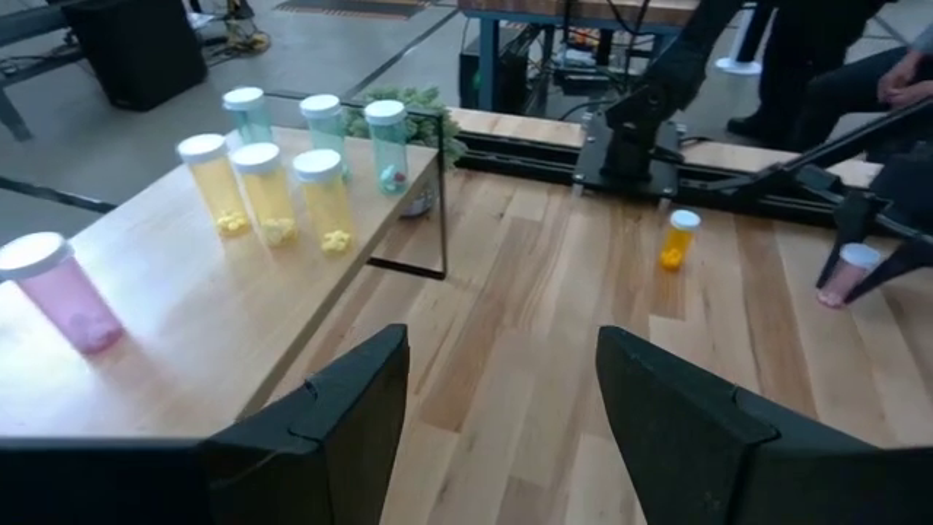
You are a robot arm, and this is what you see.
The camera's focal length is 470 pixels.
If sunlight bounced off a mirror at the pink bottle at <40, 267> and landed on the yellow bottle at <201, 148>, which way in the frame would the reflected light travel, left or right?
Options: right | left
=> right
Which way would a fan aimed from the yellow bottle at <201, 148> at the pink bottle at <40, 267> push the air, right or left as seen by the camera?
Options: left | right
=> left
